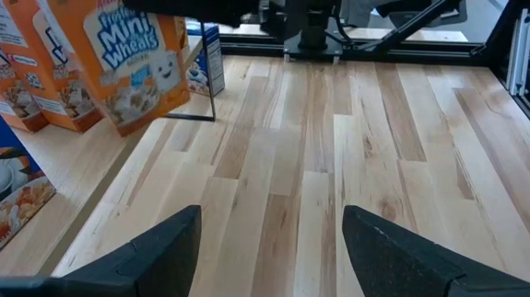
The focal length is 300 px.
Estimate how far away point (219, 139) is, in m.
0.488
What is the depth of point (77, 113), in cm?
25.7
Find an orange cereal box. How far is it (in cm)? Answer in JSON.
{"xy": [124, 40], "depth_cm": 20.8}
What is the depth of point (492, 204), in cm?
37.7
